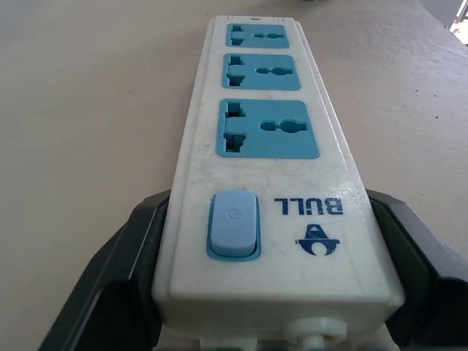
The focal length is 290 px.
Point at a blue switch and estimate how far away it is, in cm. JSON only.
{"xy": [234, 223], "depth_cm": 6.9}
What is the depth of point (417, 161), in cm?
13.3
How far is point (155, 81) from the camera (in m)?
0.193
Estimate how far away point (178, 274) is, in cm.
6.4
